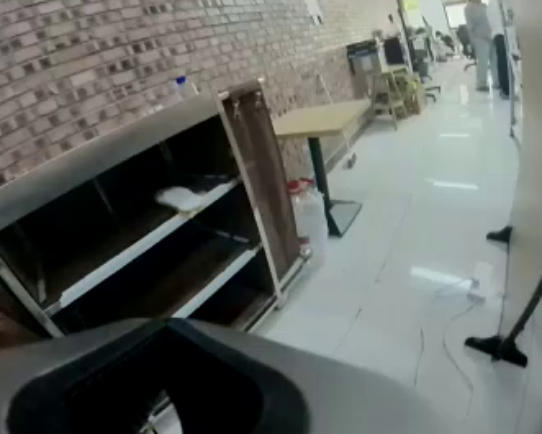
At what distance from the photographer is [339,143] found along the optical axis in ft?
8.94

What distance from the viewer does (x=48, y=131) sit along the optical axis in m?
0.67

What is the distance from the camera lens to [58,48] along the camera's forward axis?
0.62 m

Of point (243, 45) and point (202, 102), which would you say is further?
point (243, 45)

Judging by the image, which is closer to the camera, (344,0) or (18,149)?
(18,149)

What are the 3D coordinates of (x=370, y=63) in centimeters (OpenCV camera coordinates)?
(139.3, -187.9, 297.8)

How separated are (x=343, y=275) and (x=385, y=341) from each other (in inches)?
17.34

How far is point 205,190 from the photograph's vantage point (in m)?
0.82

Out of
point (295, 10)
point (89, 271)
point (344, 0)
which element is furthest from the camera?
point (344, 0)

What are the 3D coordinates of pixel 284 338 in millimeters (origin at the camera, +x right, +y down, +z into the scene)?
(84, 557, 1145)

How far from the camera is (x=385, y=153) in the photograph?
8.762ft

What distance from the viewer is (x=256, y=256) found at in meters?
1.05

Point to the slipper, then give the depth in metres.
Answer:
(180,197), 0.778 metres

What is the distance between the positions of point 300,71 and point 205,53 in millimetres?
1089

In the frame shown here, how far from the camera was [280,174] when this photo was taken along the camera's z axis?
1.08 m

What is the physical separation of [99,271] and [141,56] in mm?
1041

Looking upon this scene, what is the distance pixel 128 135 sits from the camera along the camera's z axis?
1.656 ft

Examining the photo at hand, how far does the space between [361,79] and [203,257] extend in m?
3.43
